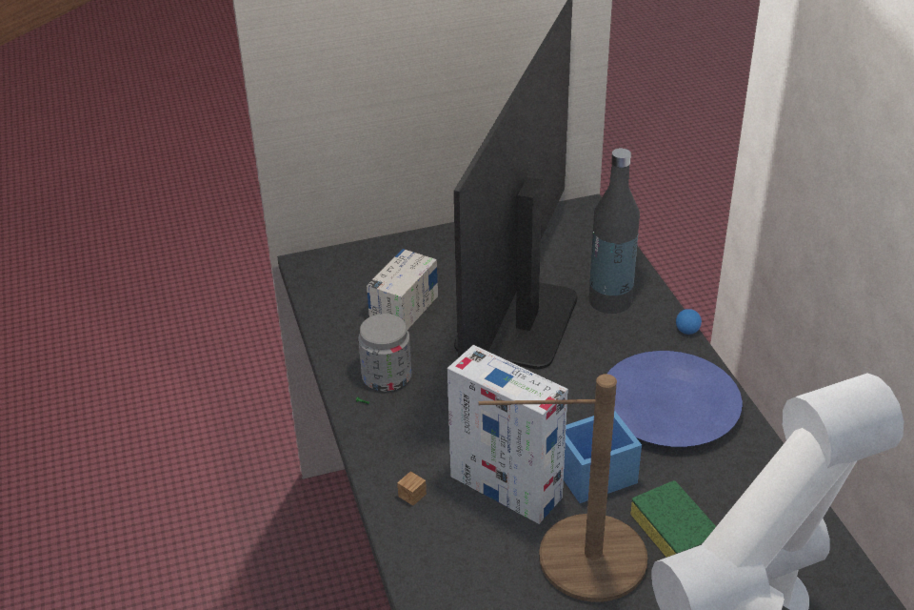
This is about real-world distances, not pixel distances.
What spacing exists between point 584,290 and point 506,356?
0.238 metres

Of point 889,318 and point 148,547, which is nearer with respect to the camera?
point 889,318

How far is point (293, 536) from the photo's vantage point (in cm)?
252.8

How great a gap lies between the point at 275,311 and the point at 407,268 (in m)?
1.111

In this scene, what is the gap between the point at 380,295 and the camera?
6.702 feet

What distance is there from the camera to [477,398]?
166.6cm

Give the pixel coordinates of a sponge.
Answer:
(671, 518)

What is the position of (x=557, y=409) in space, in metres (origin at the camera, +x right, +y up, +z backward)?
(0.136, -0.141, -1.630)

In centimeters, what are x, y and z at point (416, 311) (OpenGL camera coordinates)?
(-7.0, -1.1, -208.7)

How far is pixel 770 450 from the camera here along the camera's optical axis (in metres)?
1.837

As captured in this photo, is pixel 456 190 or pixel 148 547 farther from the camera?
pixel 148 547

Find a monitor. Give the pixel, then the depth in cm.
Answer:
(514, 214), 190.3 cm

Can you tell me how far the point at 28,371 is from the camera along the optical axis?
9.692 ft

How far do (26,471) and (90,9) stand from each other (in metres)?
2.437

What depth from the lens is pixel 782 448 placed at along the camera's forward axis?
1316mm

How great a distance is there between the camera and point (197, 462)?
2.700 m

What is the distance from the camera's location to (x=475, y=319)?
178.3cm

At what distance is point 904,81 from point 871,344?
1.584ft

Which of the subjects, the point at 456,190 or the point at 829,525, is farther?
the point at 829,525
